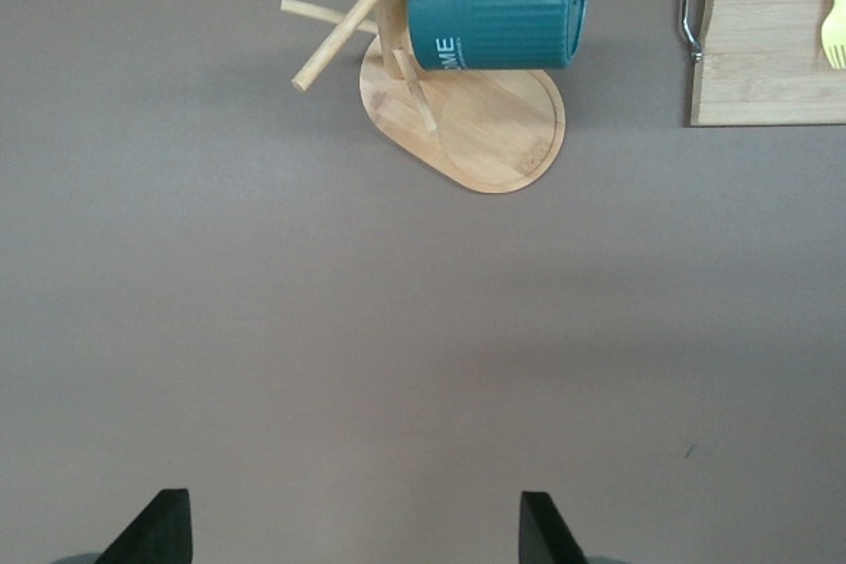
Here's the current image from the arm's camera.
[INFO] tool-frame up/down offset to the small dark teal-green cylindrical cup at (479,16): up: 22.4 cm
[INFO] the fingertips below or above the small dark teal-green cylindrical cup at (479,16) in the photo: below
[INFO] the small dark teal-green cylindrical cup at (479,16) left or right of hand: right
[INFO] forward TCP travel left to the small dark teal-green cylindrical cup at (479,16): 18.6 cm
